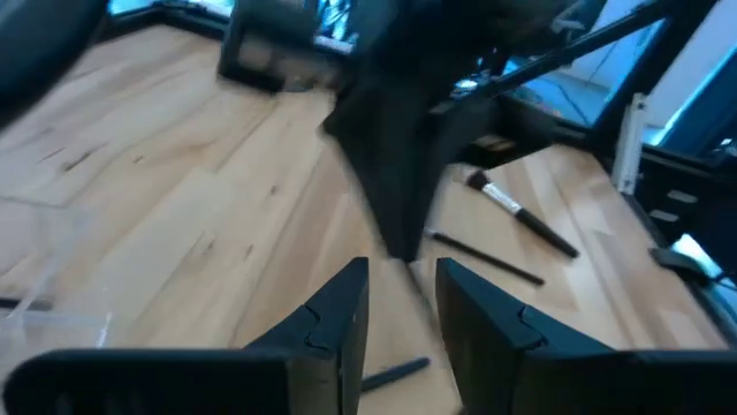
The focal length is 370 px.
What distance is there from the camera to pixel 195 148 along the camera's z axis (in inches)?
14.27

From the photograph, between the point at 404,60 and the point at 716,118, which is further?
the point at 716,118

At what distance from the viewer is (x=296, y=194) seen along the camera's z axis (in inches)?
13.63

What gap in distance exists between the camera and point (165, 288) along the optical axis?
0.787 feet

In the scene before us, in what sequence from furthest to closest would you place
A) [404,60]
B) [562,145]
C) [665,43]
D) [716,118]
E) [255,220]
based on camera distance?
[716,118], [562,145], [665,43], [255,220], [404,60]

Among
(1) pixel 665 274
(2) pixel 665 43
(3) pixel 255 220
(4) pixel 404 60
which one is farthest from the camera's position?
(2) pixel 665 43

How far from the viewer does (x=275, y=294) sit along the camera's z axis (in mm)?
258

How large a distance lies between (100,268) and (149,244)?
3.2 centimetres

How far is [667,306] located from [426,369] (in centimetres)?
27.3

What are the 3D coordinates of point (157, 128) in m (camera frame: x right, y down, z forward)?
(-0.215, -0.083, 0.372)

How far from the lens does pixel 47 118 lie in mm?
341

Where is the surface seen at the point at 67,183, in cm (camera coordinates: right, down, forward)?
(-23.6, -2.1, 28.6)

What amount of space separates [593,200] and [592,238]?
98mm

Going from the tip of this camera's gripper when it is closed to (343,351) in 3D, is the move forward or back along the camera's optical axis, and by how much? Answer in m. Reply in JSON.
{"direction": "back", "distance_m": 0.047}

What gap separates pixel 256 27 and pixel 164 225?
189mm

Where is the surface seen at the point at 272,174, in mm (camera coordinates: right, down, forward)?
(-95, -35, 360)

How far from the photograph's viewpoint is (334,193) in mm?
362

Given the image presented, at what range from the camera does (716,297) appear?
0.381 metres

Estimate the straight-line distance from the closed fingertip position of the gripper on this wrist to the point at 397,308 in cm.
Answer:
17.3

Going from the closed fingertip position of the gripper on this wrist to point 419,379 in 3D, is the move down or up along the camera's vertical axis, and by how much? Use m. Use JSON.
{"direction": "down", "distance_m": 0.088}

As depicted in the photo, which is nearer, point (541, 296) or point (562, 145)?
point (541, 296)

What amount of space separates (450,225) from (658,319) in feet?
0.668

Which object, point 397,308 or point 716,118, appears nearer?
point 397,308

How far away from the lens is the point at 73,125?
1.120ft

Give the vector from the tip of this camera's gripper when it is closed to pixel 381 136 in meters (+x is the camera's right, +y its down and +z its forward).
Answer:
(-0.005, -0.053, 0.063)

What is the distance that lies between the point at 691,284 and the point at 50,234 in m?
0.578

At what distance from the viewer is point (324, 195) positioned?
0.355 meters
